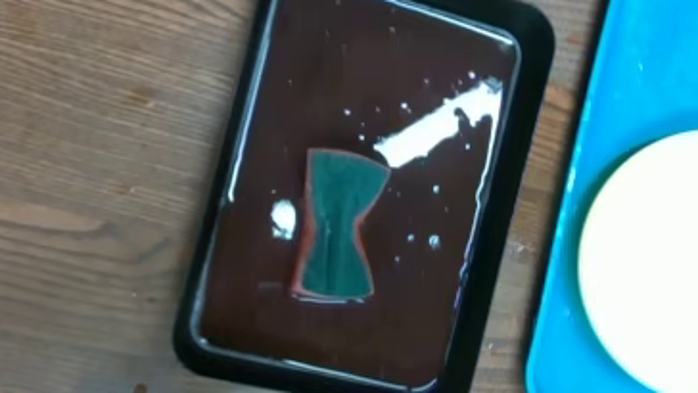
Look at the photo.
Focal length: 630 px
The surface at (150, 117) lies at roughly 400 millimeters from the camera.
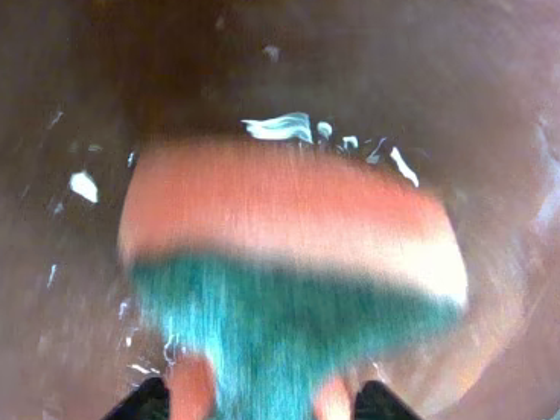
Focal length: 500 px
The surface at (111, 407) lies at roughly 119 millimeters from the camera.
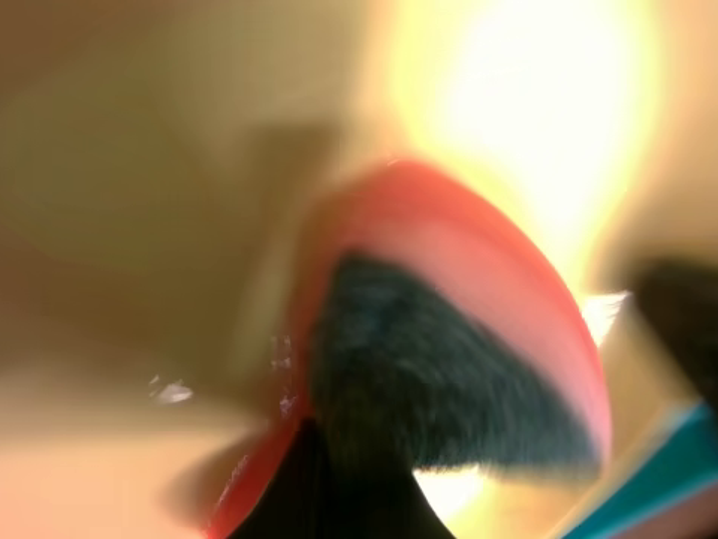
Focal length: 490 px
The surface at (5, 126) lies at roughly 60 millimeters from the camera.
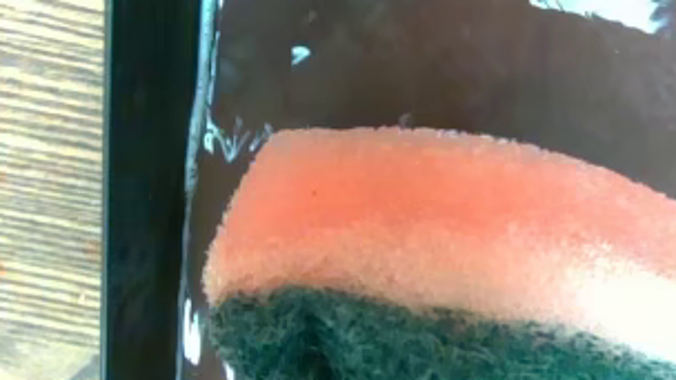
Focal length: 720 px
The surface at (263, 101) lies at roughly 190 millimeters from the camera.
